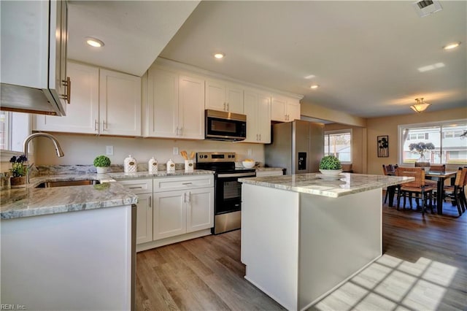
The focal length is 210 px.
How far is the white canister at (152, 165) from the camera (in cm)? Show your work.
Edge pixels: (153, 157), (153, 174)
Actual size ≈ 23.0 cm
Apparent size = 174 − 157 = 17 px
Depth = focal length × actual size ÷ apparent size = 210 × 23.0 ÷ 17 = 284.1 cm
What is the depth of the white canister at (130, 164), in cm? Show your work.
Edge pixels: (130, 154), (130, 173)
Actual size ≈ 23.6 cm
Apparent size = 173 − 154 = 19 px
Depth = focal length × actual size ÷ apparent size = 210 × 23.6 ÷ 19 = 260.8 cm
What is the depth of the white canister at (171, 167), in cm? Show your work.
Edge pixels: (170, 159), (170, 173)
Actual size ≈ 20.6 cm
Apparent size = 173 − 159 = 14 px
Depth = focal length × actual size ÷ apparent size = 210 × 20.6 ÷ 14 = 309.0 cm
